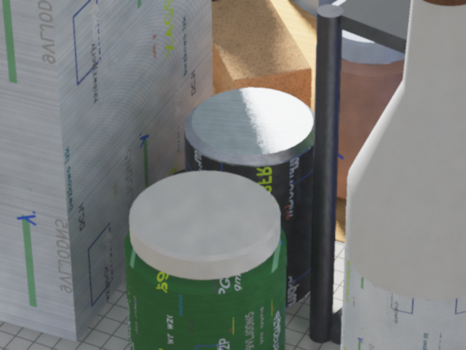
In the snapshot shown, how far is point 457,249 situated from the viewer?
30.32 inches

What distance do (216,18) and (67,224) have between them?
1.009 feet

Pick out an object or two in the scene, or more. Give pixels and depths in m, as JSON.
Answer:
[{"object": "box", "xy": [256, 50], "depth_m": 1.178}]

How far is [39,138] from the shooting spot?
92.0 cm

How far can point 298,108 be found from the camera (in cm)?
98.5

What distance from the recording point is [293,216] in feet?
3.202

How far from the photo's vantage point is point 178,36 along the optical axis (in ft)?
3.381

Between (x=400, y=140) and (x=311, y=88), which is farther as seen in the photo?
(x=311, y=88)

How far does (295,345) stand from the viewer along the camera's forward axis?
0.991m

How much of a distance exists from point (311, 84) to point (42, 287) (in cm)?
27.1

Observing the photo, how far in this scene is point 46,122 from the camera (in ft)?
2.992

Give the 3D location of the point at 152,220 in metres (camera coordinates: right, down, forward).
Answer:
(-0.040, 0.023, 0.895)

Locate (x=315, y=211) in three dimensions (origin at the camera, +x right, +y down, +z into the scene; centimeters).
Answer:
(4.3, 1.9, 94.2)

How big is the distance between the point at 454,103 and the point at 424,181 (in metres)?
0.035

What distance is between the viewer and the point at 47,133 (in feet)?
3.005

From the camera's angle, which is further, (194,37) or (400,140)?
(194,37)

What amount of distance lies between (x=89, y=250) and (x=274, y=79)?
0.757ft

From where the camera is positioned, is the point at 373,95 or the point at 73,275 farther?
the point at 373,95
